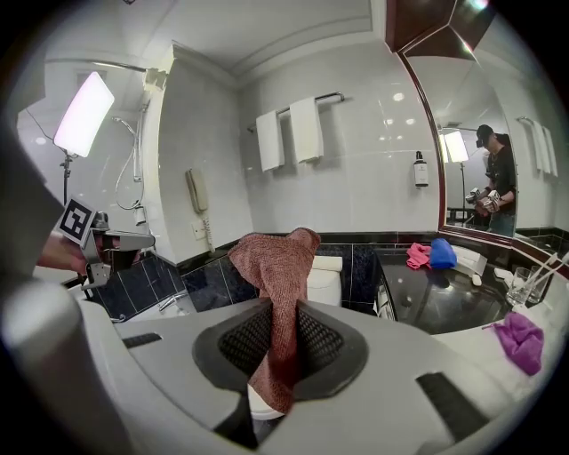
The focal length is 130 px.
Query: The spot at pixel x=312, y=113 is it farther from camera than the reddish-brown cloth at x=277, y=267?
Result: yes
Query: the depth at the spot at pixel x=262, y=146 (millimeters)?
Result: 698
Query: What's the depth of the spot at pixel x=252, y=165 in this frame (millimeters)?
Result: 857
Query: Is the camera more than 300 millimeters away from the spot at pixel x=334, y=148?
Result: yes
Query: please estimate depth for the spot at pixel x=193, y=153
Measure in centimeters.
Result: 56
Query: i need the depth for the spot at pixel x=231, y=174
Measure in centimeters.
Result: 81
